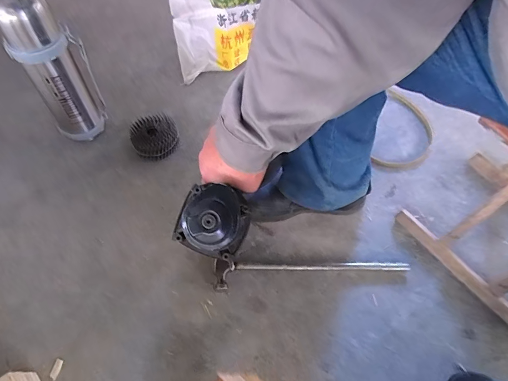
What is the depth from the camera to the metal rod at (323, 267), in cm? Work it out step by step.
Edge pixels: (235, 267), (410, 267)
Real span across the line of sight ≈ 33.5 cm
Apparent span = 410 − 235 = 175 px
Focal length ≈ 330 px
Depth = focal length × real span / apparent span = 330 × 33.5 / 175 = 63.2 cm
